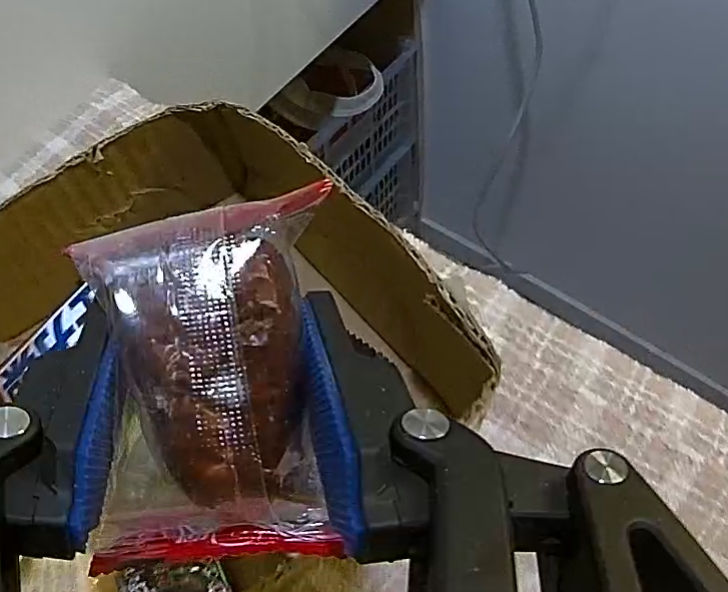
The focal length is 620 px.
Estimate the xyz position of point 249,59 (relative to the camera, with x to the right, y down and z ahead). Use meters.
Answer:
(-0.087, -0.185, 0.453)

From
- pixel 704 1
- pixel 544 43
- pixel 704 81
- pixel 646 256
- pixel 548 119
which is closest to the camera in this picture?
pixel 704 1

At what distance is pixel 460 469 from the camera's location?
0.264ft

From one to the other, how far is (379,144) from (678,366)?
1.884ft

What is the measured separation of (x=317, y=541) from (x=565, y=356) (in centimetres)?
15.7

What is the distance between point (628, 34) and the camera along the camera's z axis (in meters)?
0.538

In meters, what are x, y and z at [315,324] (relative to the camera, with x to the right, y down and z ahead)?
(-0.008, 0.005, 0.106)

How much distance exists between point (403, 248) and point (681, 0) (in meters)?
0.469

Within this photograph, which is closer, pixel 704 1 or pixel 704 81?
pixel 704 1

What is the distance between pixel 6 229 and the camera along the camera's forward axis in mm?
219

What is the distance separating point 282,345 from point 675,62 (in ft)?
1.903

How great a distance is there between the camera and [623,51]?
1.830 ft

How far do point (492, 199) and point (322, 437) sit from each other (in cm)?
82.1

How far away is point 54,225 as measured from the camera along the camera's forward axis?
0.232 m

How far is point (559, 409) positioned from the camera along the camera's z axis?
229 millimetres

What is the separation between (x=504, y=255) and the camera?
0.962 metres

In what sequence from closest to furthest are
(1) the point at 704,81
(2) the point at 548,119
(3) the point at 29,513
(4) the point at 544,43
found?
(3) the point at 29,513, (1) the point at 704,81, (4) the point at 544,43, (2) the point at 548,119

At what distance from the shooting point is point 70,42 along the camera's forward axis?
1.019 feet

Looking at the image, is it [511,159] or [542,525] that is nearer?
[542,525]

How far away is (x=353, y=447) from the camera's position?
3.34 inches

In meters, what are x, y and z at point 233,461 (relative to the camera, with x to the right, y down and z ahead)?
(-0.020, 0.028, 0.101)

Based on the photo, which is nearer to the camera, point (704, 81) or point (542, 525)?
point (542, 525)

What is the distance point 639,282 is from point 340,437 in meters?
0.815
